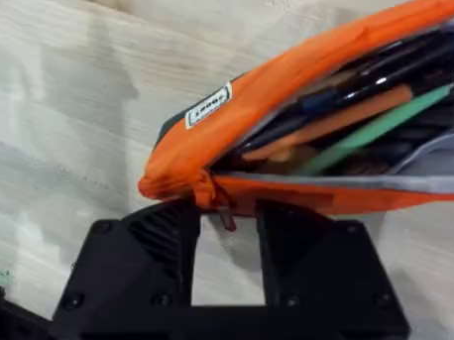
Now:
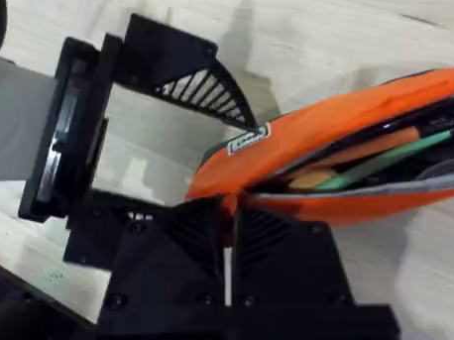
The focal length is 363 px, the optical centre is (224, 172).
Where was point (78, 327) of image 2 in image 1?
[33, 326]
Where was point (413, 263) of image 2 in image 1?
[402, 239]
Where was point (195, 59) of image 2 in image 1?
moved
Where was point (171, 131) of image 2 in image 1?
[119, 100]
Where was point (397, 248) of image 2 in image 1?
[385, 224]
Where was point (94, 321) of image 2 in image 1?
[52, 319]
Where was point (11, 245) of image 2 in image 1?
out of view
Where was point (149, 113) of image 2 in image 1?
[88, 79]
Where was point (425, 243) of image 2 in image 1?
[415, 217]
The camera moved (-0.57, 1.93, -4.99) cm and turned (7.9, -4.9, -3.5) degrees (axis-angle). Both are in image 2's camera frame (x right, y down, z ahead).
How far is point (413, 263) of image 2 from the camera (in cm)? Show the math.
In image 1: (402, 239)
Lens distortion: small
Without the rotation = (402, 239) rotated by (-7.9, 4.9, 3.5) degrees = (444, 310)
Disparity in y = 310 - 263 = 47 px
Pixels from centre = 310 - 172 = 138 px
Depth = (focal length × move down - pixels from centre × move ahead) / disparity = (363 × 1.93 - 138 × (-4.99)) / 47 = (700.59 - (-688.62)) / 47 = 1389.21 / 47 = 29.6 cm
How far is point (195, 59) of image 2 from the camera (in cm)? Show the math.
In image 1: it moved, so can't triangulate
Depth ≈ 21.3 cm
